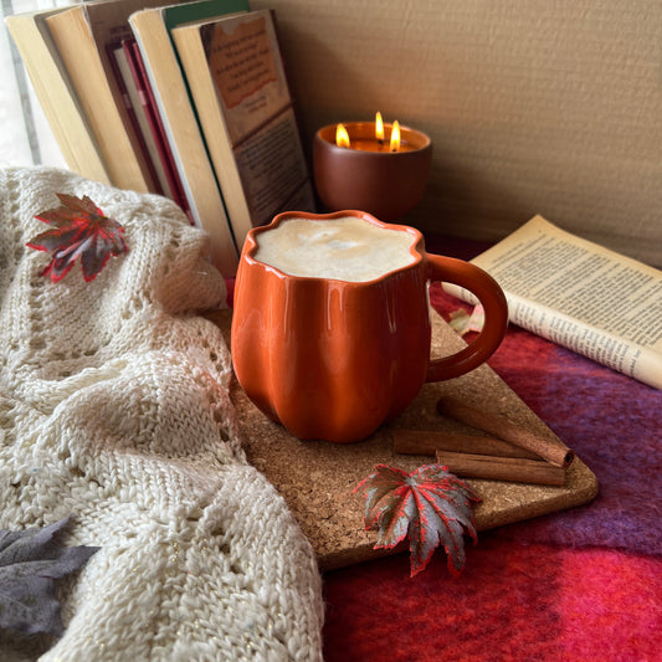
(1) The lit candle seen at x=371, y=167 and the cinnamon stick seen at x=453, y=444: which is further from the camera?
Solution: the lit candle
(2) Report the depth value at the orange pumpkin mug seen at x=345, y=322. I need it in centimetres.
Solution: 45.9 cm
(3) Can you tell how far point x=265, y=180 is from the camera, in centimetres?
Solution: 66.5 cm
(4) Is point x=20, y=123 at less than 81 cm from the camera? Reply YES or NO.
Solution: YES
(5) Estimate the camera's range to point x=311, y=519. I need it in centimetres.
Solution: 46.0 cm
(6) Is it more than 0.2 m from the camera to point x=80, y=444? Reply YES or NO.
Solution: YES
